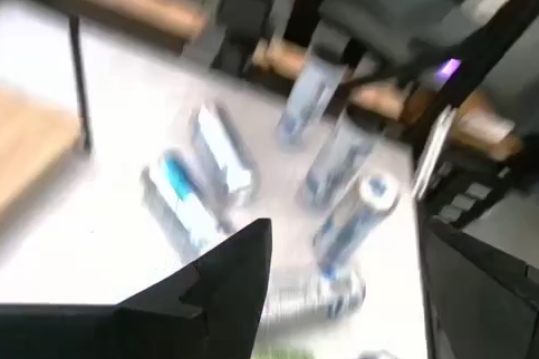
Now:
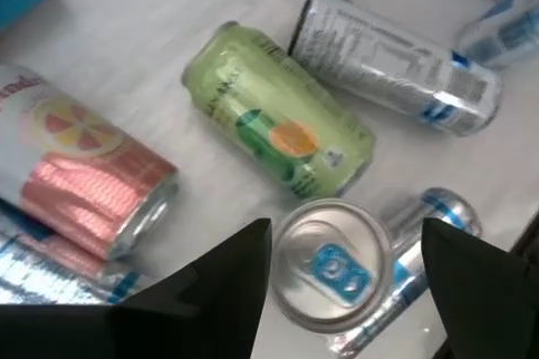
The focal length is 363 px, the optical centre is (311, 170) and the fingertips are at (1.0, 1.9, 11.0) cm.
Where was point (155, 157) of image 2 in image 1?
out of view
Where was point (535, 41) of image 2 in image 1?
[356, 238]
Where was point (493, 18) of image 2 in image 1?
[330, 232]
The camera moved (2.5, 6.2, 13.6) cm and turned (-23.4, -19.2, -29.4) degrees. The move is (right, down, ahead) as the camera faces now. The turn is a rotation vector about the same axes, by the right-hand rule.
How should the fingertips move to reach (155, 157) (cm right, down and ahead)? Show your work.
Match in image 1: out of view, so can't triangulate
Estimated depth ≈ 21.1 cm
Right of the camera = (x − centre x) × depth / focal length = (155 − 311) × 21.1 / 363 = -9.1 cm
Down from the camera = (y − centre y) × depth / focal length = (157 − 170) × 21.1 / 363 = -0.8 cm
Offset = (right, down, depth) − fingertips = (-9.1, -0.8, 21.1) − (1.0, 1.9, 11.0) = (-10.1, -2.7, 10.1) cm
Between the fingers? no
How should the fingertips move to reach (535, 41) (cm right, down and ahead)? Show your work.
Match in image 1: (356, 238)
Lens distortion: small
Without the rotation = (356, 238) rotated by (23.4, 19.2, 29.4) degrees = (480, 140)
Parallax in y = 140 − 41 = 99 px
Pixels from centre = 140 − 170 = -30 px
Depth = (focal length × move down − pixels from centre × move ahead) / parallax = (363 × 6.2 − (-30) × 13.6) / 99 = (2250.6 − (-408)) / 99 = 2658.6 / 99 = 26.9 cm
Right of the camera ≈ 16.8 cm
Down from the camera ≈ -9.7 cm
Offset = (right, down, depth) − fingertips = (16.8, -9.7, 26.9) − (1.0, 1.9, 11.0) = (15.8, -11.6, 15.9) cm
Between the fingers? no
